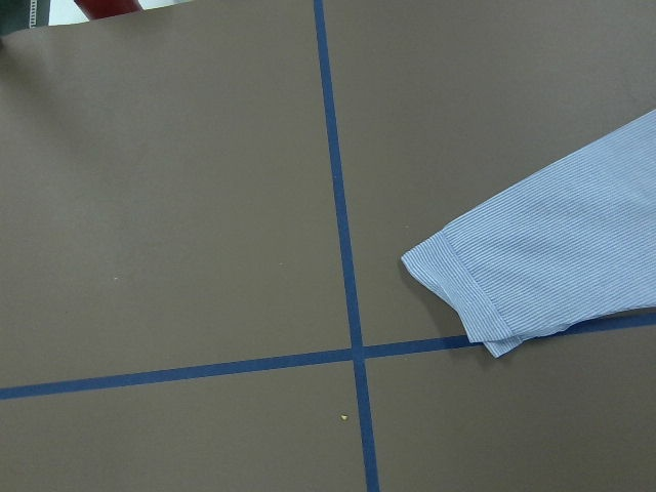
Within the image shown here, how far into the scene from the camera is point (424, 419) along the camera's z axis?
0.39 metres

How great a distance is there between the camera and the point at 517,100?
1.476 ft

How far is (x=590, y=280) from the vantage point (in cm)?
39.8

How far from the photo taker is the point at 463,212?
1.406 feet

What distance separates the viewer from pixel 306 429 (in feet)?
1.29

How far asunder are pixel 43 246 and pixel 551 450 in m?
0.49

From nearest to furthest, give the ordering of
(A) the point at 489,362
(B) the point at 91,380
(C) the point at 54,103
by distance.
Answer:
(A) the point at 489,362 → (B) the point at 91,380 → (C) the point at 54,103

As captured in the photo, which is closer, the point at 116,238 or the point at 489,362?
the point at 489,362

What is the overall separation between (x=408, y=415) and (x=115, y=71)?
17.78 inches

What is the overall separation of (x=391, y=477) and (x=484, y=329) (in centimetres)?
13.9

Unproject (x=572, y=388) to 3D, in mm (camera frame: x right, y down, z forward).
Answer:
(196, 112, 382)

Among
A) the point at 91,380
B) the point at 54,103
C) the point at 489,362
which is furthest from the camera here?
the point at 54,103

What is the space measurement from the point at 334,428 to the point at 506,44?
1.295 feet

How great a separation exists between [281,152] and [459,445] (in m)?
0.30

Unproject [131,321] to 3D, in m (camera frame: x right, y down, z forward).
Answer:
(-0.179, 0.066, 0.433)

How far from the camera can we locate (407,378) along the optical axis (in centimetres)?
39.6

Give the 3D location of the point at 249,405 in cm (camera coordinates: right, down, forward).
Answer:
(-6.7, 13.2, 40.3)

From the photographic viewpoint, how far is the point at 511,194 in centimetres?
42.4

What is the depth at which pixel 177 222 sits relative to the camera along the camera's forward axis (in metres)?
0.45

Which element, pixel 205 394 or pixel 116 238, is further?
pixel 116 238

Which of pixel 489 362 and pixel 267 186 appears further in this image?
pixel 267 186

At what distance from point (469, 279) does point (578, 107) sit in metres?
0.20

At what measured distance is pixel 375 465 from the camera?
382 millimetres
